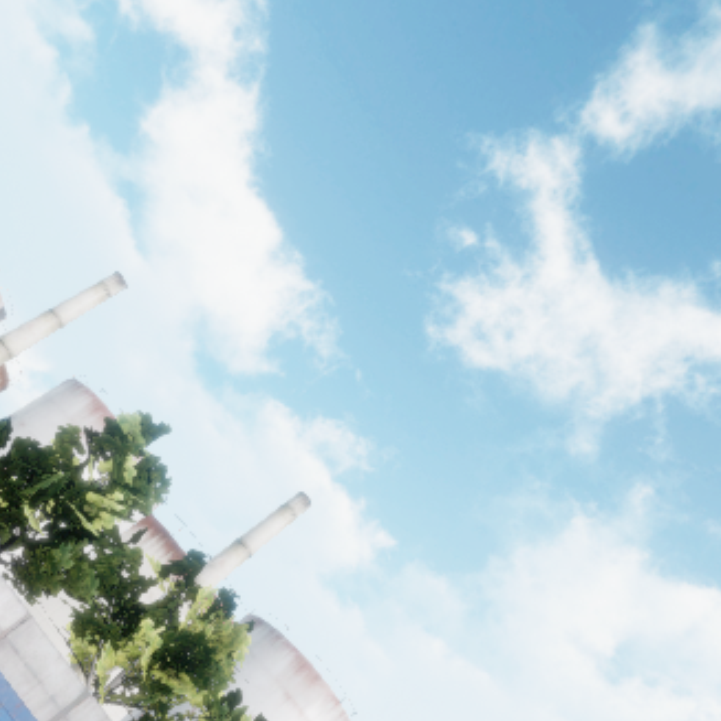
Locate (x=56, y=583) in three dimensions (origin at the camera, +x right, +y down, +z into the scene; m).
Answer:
(-10.60, 7.68, 22.19)

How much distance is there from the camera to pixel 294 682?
158 feet

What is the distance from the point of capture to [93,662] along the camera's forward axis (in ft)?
73.6

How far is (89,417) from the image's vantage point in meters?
51.4

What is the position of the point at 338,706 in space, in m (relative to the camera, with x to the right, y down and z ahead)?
(-1.69, 25.80, 49.09)

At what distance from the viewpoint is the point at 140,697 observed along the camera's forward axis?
67.9 ft

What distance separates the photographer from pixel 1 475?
20.7 meters

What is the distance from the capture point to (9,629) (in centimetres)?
1833

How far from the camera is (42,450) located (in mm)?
21951

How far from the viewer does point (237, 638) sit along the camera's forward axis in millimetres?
23485

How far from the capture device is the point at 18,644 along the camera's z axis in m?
18.2
